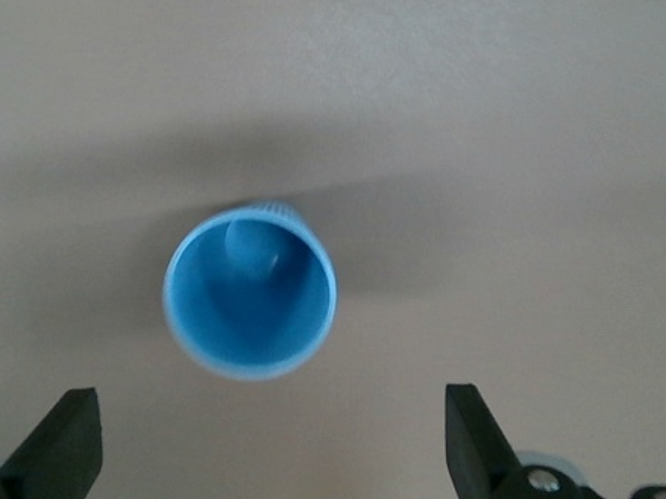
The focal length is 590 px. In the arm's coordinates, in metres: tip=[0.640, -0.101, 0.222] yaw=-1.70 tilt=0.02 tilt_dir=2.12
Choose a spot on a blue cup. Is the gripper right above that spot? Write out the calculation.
Blue cup: pixel (249, 287)
Where the gripper would land: (296, 231)
Error right in the picture: about -0.031 m
Error up in the picture: about -0.035 m
Picture right, in the arm's axes = (cos(yaw), sin(yaw)) = (cos(-1.70), sin(-1.70)) = (-0.129, -0.992)
Picture up, in the arm's axes = (-sin(yaw), cos(yaw)) = (0.992, -0.129)
Move = error right * picture right + error up * picture up = -0.031 * (-0.129, -0.992) + (-0.035) * (0.992, -0.129) = (-0.031, 0.035) m
New position = tip + move = (0.640, -0.101) + (-0.031, 0.035) = (0.609, -0.066) m
Length of the move = sqrt((-0.031)^2 + 0.035^2) = 0.047 m
Lined up (within 0.02 m)? 0.047 >= 0.02, so no
